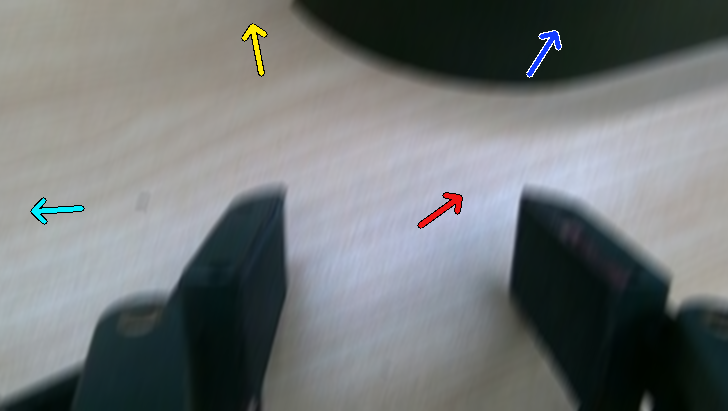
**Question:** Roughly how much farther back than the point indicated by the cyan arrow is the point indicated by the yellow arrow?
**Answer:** approximately 0.035 m

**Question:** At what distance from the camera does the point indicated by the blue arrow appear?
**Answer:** approximately 0.123 m

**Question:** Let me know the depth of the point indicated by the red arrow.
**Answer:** approximately 0.121 m

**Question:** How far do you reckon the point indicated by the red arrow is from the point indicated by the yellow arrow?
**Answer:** approximately 0.083 m

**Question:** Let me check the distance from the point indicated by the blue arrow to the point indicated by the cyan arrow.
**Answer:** approximately 0.133 m

